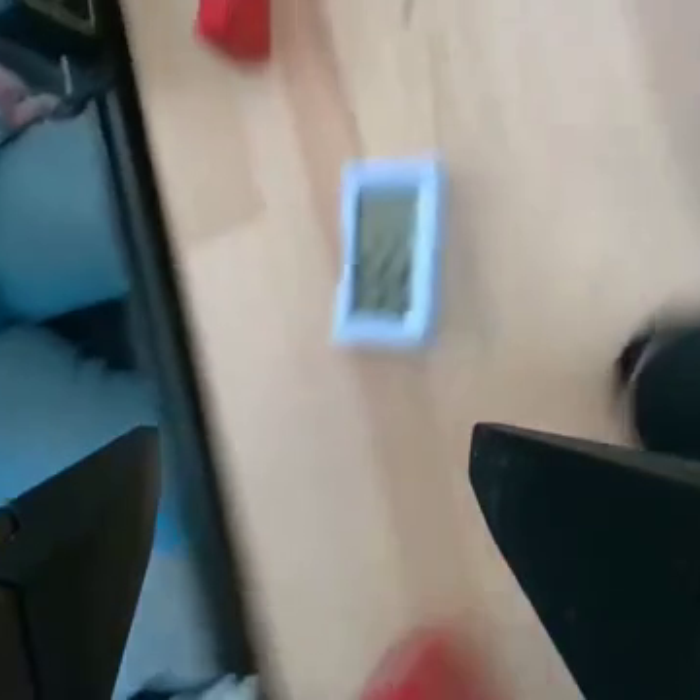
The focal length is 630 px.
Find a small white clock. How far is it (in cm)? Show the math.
Position in the image: (393, 187)
Edges: (384, 346), (394, 160)
Apparent span = sqrt((394 - 384)^2 + (346 - 160)^2) = 186 px
Actual span: about 6.5 cm
Depth = focal length * actual span / apparent span = 630 * 6.5 / 186 = 22.0 cm
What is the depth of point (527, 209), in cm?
21.3
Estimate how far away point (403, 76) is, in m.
0.232
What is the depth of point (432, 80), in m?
0.227
